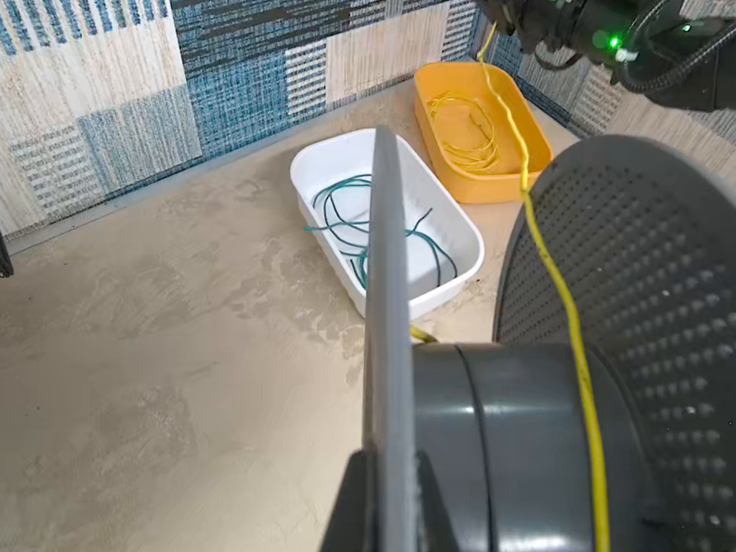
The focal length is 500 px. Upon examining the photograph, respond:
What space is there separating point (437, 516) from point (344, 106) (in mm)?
782

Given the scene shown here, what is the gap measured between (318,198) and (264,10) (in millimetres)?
236

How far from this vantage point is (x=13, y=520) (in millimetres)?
452

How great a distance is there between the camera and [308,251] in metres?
0.618

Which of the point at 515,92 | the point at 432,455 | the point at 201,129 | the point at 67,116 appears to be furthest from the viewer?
the point at 515,92

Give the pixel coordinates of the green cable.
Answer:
(339,221)

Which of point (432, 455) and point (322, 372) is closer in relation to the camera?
point (432, 455)

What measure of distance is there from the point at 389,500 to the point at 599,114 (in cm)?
87.5

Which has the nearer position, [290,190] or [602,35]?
[602,35]

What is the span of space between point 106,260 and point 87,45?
222 millimetres

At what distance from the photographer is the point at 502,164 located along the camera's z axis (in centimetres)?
72.9

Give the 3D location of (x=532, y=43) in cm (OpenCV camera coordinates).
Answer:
(17.2, -22.8, 48.3)

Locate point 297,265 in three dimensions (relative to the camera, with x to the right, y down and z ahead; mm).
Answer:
(-84, -16, 606)

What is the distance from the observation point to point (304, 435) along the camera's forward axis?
50.6 cm

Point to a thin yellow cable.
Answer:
(555, 276)

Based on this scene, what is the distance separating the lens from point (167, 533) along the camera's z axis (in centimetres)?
45.6

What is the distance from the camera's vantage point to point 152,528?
1.499 feet

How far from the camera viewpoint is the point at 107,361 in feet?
1.730

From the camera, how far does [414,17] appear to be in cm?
76.9
